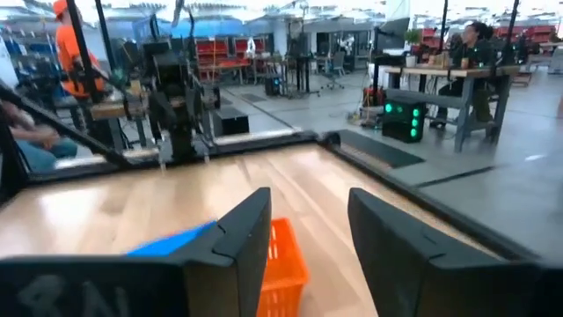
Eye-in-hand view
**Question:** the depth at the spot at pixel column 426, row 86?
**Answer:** 12.5 ft.

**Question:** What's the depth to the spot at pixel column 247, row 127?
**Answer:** The depth is 9.1 ft.

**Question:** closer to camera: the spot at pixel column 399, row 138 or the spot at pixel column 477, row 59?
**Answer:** The spot at pixel column 477, row 59 is closest.

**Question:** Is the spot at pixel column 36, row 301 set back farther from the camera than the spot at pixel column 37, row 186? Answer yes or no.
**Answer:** No.

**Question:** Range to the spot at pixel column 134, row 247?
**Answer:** 1.4 ft or so.

